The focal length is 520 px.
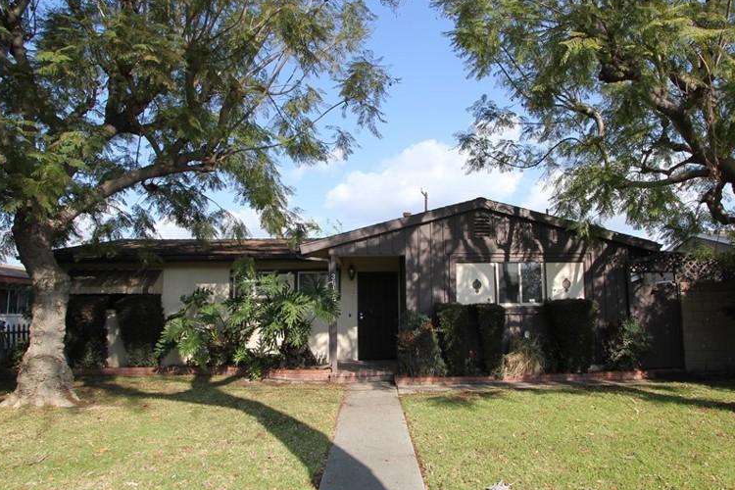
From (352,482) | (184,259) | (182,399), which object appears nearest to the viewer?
(352,482)

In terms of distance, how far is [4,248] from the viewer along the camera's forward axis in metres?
11.6

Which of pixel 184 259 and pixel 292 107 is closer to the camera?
pixel 292 107

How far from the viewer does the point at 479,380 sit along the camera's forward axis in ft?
34.8

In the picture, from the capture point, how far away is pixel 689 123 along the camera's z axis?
7469 mm

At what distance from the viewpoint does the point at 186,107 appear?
8561 mm

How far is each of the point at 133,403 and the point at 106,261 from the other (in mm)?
5824

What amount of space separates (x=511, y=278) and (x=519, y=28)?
602 centimetres

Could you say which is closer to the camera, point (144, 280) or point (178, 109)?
point (178, 109)

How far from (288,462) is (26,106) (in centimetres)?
741

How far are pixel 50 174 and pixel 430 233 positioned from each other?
744 centimetres

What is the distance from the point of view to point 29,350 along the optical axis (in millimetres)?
8993

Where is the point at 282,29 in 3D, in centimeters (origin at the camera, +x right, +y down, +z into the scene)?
(-134, -344, 857)

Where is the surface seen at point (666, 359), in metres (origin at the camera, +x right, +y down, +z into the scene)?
(6.90, 2.64, 11.39)

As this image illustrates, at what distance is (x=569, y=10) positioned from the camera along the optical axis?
24.5ft

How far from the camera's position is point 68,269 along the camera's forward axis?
45.3 ft

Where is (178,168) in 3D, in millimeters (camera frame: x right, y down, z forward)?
(-3425, -1384, 9739)

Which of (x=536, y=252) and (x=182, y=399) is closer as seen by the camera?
(x=182, y=399)

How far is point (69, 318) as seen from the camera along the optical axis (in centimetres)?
1302

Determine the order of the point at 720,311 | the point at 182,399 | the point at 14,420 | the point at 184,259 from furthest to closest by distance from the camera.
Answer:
the point at 184,259, the point at 720,311, the point at 182,399, the point at 14,420

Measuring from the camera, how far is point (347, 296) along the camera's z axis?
13.8m

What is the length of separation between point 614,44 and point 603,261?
6.21 metres

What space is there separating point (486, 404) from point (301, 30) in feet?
22.1
